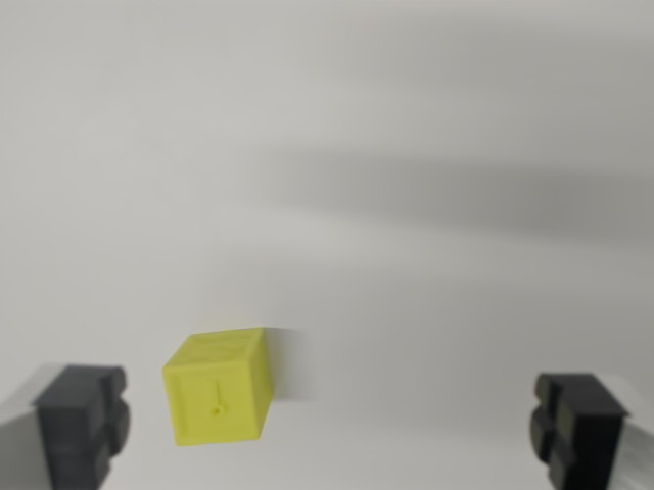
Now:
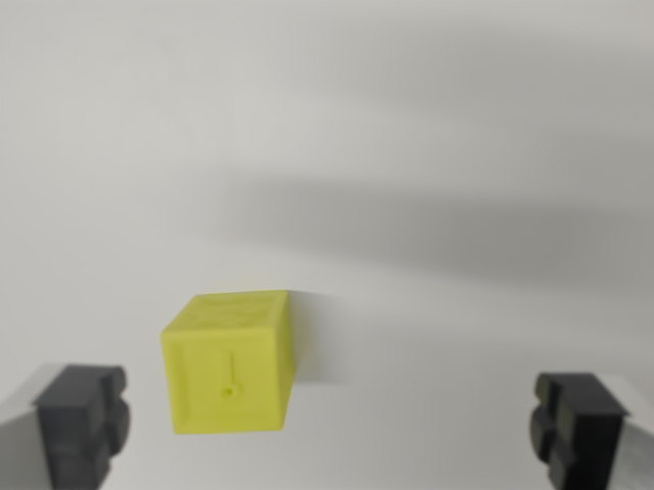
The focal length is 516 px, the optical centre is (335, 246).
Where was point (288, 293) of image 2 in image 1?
[263, 329]
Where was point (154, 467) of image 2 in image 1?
[164, 474]
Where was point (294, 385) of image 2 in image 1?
[273, 402]
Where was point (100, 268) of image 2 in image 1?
[114, 317]
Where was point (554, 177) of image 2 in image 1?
[467, 229]
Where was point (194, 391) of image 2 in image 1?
[190, 412]
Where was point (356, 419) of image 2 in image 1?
[324, 428]
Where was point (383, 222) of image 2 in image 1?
[335, 270]
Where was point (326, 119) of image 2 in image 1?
[285, 194]
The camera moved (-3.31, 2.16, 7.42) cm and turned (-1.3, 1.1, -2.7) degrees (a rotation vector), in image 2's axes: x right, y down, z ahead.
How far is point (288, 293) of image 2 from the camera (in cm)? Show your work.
Match in image 1: (263, 329)
Lens distortion: small
Without the rotation = (263, 329) rotated by (1.3, -1.1, 2.7) degrees = (250, 314)
Disparity in x = 250 − 288 = -38 px
Pixels from centre = 250 − 335 = -85 px
Depth = (focal length × move right − pixels from centre × move ahead) / disparity = (516 × (-3.31) − (-85) × 7.42) / (-38) = (-1707.96 − (-630.7)) / (-38) = -1077.26 / (-38) = 28.3 cm
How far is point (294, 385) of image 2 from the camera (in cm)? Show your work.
Match in image 1: (273, 402)
Lens distortion: small
Without the rotation = (273, 402) rotated by (1.3, -1.1, 2.7) degrees = (256, 386)
Disparity in x = 256 − 294 = -38 px
Pixels from centre = 256 − 335 = -79 px
Depth = (focal length × move right − pixels from centre × move ahead) / disparity = (516 × (-3.31) − (-79) × 7.42) / (-38) = (-1707.96 − (-586.18)) / (-38) = -1121.78 / (-38) = 29.5 cm
